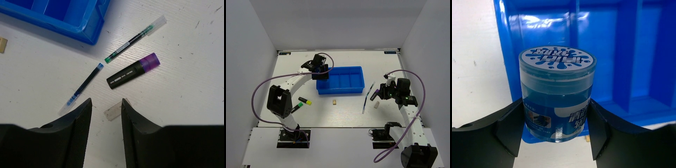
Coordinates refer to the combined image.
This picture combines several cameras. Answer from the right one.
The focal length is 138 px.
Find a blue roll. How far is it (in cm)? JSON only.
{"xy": [557, 87], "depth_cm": 9.4}
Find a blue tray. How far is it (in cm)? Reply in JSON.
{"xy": [627, 52], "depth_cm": 22.1}
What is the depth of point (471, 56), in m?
0.224
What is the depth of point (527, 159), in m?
0.307
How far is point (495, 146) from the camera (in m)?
0.079
